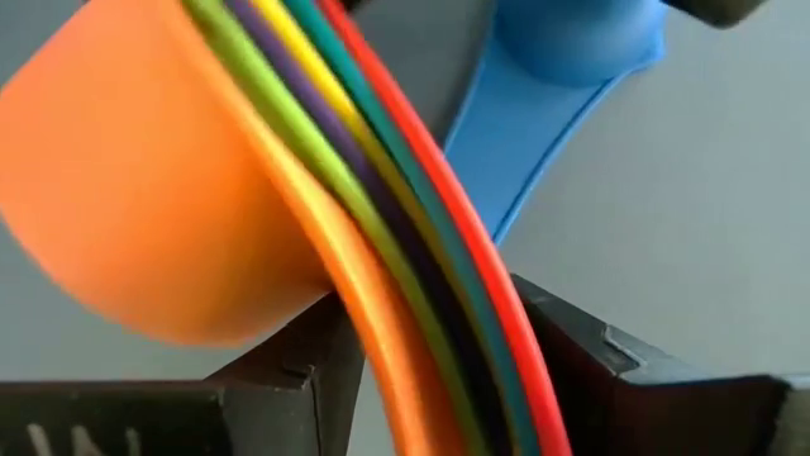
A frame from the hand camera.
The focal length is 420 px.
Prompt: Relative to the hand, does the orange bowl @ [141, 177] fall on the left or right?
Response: Left

